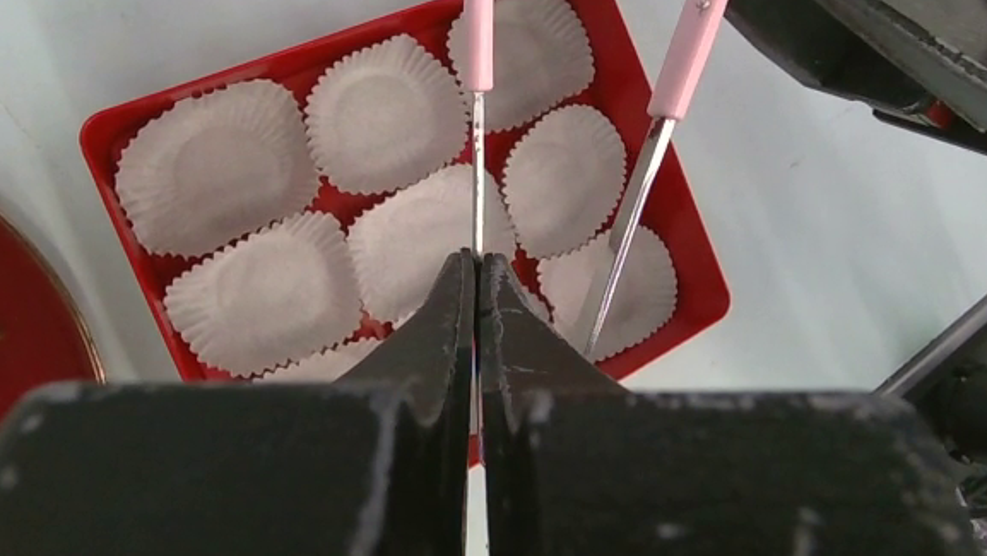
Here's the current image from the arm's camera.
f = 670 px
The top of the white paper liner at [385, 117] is 0.023 meters above the work surface.
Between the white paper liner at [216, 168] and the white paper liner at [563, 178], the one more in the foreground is the white paper liner at [216, 168].
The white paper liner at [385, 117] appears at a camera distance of 0.332 meters.
